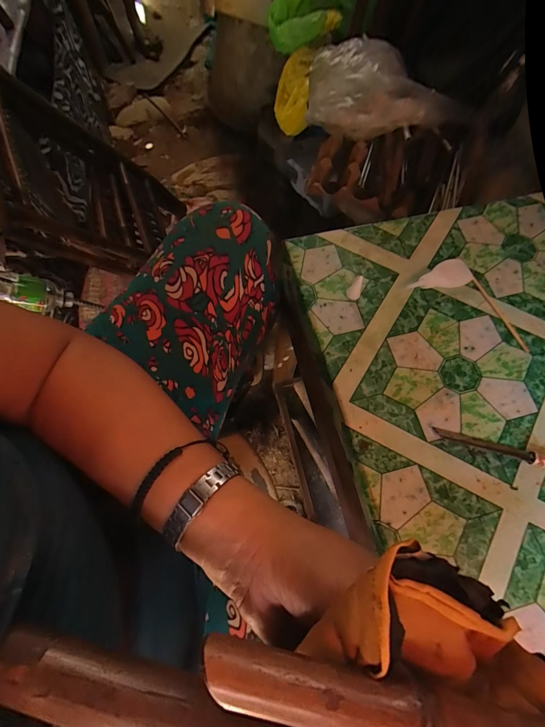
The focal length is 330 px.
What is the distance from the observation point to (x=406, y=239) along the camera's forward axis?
14.95 inches

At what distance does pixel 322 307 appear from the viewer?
348 mm

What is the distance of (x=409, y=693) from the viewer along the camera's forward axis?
0.12 metres

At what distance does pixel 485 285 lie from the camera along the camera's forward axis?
0.36 meters

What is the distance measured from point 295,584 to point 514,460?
0.25 meters

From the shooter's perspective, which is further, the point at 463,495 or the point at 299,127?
the point at 299,127

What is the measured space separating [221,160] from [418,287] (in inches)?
33.21

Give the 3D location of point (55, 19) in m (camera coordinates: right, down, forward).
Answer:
(-0.599, -0.953, 0.910)

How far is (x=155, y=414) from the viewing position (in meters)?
0.24

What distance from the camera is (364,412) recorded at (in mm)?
314

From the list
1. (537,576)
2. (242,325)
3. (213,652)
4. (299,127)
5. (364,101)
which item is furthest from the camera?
(299,127)

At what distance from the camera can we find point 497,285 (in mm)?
365

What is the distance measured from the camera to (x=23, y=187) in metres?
0.49

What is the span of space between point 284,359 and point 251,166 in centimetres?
64.2

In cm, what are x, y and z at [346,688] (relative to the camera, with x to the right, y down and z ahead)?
(2.8, 12.2, 12.4)

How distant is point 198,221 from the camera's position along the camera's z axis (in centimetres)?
36.3

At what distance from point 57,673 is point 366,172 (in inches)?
25.77

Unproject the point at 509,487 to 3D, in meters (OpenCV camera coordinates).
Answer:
(0.214, 0.112, 0.296)

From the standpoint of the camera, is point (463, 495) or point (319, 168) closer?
point (463, 495)

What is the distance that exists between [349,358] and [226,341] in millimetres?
142

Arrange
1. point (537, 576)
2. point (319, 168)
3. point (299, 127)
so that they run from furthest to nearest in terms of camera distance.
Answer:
1. point (299, 127)
2. point (319, 168)
3. point (537, 576)

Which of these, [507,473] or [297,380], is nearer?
[507,473]

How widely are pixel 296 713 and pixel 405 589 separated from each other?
6.1cm
